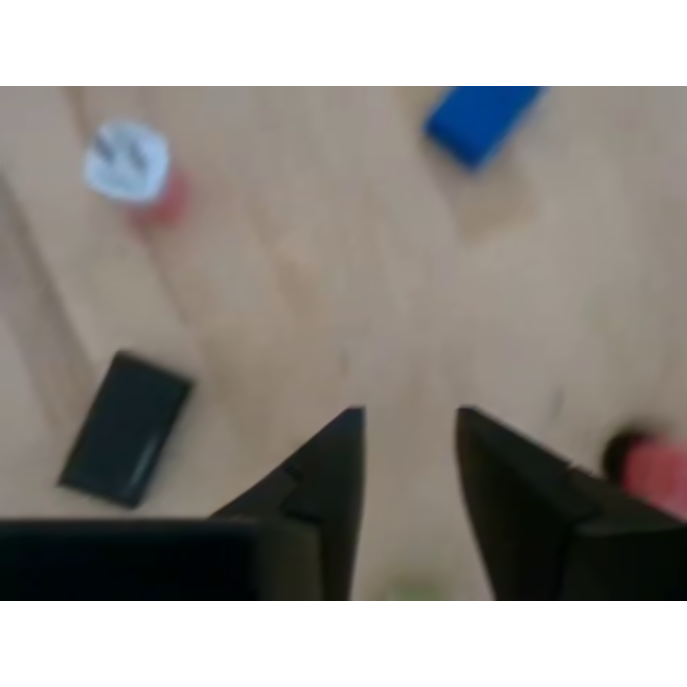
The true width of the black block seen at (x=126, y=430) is 3 centimeters.
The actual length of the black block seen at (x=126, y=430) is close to 6 centimeters.
